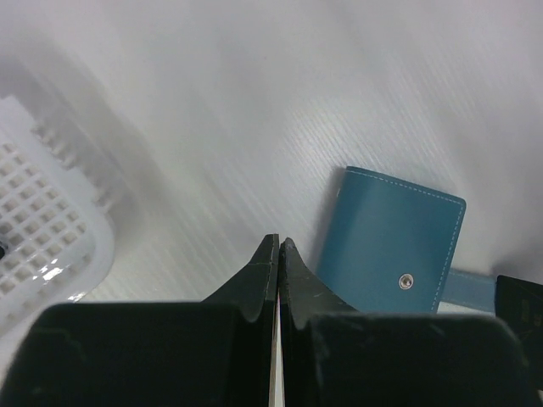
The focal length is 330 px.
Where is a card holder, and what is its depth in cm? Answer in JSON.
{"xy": [387, 253], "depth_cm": 18.0}
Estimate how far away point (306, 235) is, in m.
0.187
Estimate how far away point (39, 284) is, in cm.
16.8
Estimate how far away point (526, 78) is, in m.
0.197
